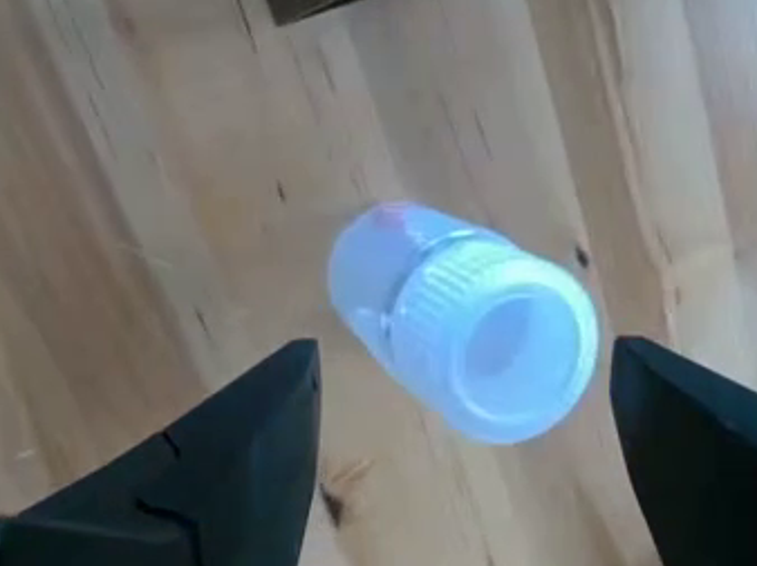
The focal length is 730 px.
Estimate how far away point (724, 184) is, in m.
0.21
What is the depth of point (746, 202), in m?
0.21
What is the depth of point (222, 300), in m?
0.16
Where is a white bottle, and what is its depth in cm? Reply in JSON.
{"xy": [471, 316], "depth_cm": 11.2}
